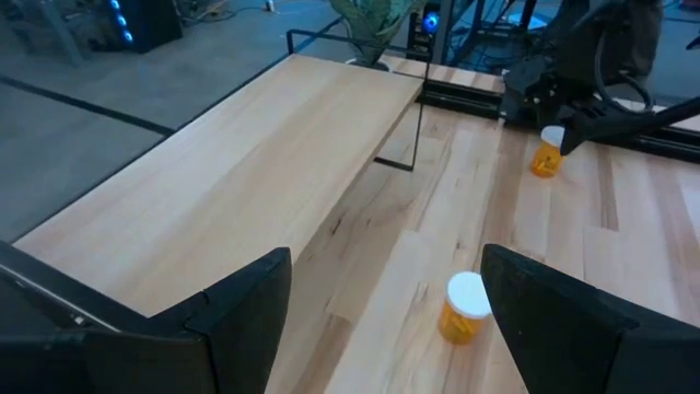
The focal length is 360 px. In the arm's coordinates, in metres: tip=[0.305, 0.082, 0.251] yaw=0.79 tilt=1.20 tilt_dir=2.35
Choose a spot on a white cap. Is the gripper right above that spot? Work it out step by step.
White cap: at (467, 299)
Where the gripper would land: below the image
Error right in the image ≈ 0.097 m
Error up in the image ≈ 0.108 m
Image right, in the arm's axes = (cos(yaw), sin(yaw)) = (cos(0.79), sin(0.79)) = (0.704, 0.710)
Image up, in the arm's axes = (-sin(yaw), cos(yaw)) = (-0.710, 0.704)
Move = error right * image right + error up * image up = 0.097 * (0.704, 0.710) + 0.108 * (-0.710, 0.704) = (-0.008, 0.145) m
New position = tip + move = (0.305, 0.082) + (-0.008, 0.145) = (0.297, 0.227) m
Length of the move = sqrt((-0.008)^2 + 0.145^2) = 0.145 m
Lined up (within 0.02 m)? 0.145 >= 0.02, so no
